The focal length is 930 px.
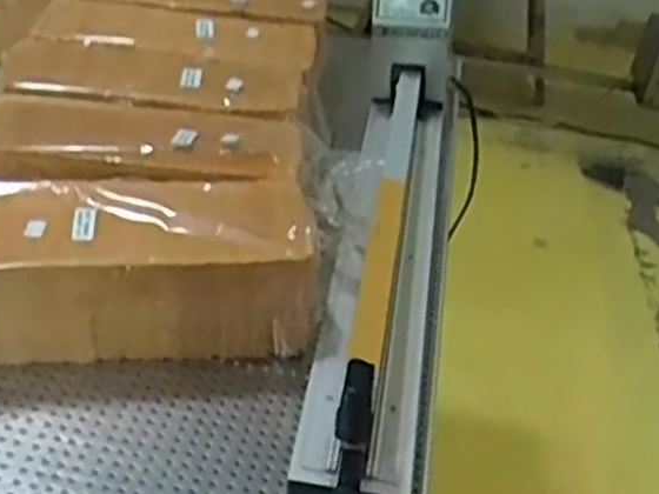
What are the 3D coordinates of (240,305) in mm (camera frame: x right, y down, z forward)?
(-81, 53, 840)

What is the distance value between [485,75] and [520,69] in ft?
0.35

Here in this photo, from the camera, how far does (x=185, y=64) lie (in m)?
1.08

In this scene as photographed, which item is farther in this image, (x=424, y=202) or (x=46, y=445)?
(x=424, y=202)

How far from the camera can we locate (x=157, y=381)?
85.2 cm

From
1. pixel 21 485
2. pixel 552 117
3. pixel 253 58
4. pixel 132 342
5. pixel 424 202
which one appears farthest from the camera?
pixel 552 117

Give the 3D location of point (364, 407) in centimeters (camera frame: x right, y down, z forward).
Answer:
(2.6, 12.0, 69.4)

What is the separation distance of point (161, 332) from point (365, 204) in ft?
0.85

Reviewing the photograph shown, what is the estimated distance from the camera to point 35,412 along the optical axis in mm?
810

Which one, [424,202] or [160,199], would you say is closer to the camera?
[160,199]

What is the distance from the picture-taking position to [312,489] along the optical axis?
2.450 ft

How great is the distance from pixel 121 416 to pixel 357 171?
0.37 m

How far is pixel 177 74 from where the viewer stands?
106.5cm

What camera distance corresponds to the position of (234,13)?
48.92 inches

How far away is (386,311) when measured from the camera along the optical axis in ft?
2.93

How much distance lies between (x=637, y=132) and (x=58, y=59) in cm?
191.8

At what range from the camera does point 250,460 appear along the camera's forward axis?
796 millimetres

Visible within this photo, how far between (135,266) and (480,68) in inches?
77.96

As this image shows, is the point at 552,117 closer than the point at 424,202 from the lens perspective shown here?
No

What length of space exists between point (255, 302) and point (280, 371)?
0.08 metres

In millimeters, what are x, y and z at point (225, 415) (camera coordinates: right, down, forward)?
(-94, 152, 832)

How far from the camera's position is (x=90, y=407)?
822 mm

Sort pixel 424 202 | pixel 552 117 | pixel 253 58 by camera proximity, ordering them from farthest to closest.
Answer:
1. pixel 552 117
2. pixel 253 58
3. pixel 424 202
